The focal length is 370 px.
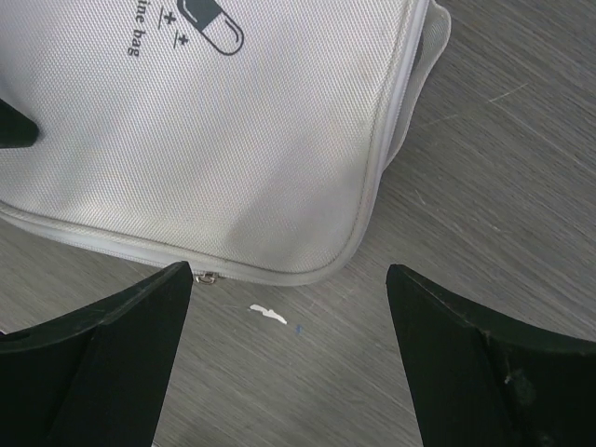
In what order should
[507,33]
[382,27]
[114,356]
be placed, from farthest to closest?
1. [507,33]
2. [382,27]
3. [114,356]

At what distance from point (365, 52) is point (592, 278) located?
24.0 cm

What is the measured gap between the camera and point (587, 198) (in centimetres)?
26.3

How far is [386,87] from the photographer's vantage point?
0.184 metres

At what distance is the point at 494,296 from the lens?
27.4 centimetres

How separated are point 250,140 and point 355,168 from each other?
0.057 meters

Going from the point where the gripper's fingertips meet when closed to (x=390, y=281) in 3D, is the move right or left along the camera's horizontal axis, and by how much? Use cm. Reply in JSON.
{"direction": "right", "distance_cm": 4.1}

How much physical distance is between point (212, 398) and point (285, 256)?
0.172m

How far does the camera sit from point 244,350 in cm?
29.2

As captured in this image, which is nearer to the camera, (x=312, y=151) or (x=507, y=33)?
(x=312, y=151)

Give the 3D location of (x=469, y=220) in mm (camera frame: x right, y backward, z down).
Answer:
(131, -270, -6)

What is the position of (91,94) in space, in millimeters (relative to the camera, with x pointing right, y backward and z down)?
(-104, -188, -69)

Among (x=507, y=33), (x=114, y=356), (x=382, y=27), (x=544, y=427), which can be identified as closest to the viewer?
(x=544, y=427)

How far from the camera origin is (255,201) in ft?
0.634

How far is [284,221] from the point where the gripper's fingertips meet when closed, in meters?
0.050

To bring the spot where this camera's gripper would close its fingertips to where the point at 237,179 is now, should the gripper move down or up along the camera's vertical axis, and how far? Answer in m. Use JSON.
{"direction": "up", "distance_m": 0.043}

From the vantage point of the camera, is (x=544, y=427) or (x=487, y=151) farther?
(x=487, y=151)

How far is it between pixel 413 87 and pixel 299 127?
10.9 cm

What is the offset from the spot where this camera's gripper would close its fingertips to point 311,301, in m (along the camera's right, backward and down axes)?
(0.017, -0.135, 0.039)

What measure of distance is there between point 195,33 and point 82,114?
72 millimetres

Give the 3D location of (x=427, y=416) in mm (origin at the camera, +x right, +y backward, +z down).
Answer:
(40, -107, 56)

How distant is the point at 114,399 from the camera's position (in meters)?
0.088

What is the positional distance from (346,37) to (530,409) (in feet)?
0.571

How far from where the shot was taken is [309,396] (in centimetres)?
29.2

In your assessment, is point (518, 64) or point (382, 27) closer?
point (382, 27)

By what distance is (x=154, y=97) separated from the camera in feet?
0.615

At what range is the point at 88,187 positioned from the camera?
19.2cm
